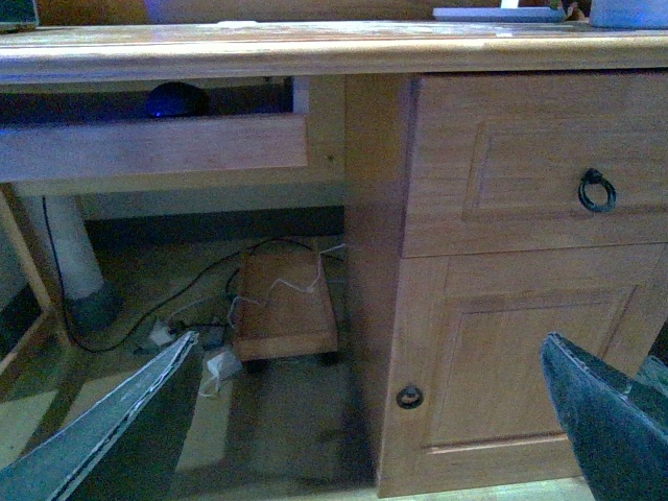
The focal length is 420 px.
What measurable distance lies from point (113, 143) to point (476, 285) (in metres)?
0.419

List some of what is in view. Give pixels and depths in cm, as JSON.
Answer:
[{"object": "drawer", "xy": [502, 157], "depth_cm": 41.5}, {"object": "cabinet door", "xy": [513, 366], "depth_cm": 60.3}]

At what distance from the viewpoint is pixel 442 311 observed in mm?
532

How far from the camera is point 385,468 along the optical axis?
0.702m

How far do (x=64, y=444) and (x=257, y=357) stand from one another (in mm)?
1058

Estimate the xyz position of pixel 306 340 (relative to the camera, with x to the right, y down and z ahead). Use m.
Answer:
(-0.073, 0.221, 1.078)

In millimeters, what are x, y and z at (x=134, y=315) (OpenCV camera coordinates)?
(-628, 189, 1297)

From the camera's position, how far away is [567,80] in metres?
0.377

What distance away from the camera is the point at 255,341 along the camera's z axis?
1.061m

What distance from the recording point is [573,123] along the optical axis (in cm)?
40.1

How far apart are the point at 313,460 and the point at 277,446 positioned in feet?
0.288

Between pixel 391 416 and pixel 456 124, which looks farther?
pixel 391 416

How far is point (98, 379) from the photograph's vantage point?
1.070 m

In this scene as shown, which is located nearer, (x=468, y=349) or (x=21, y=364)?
(x=468, y=349)

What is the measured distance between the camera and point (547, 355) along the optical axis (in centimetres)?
10.0

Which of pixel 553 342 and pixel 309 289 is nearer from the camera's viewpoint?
pixel 553 342

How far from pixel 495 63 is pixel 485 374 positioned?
43.0 centimetres

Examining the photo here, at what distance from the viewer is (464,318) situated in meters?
0.542
